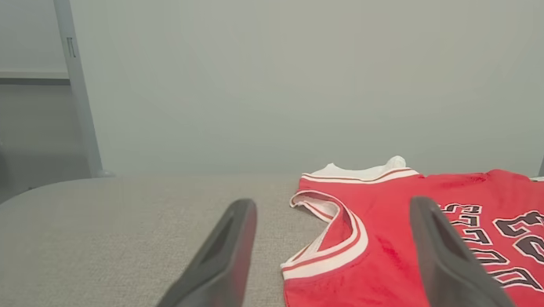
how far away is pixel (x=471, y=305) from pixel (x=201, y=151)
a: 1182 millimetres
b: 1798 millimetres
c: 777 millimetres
c
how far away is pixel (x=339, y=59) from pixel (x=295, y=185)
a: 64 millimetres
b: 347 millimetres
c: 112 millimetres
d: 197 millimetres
b
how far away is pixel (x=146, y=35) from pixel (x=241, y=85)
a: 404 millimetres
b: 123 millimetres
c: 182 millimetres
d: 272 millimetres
c
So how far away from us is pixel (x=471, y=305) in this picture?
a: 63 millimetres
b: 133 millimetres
a
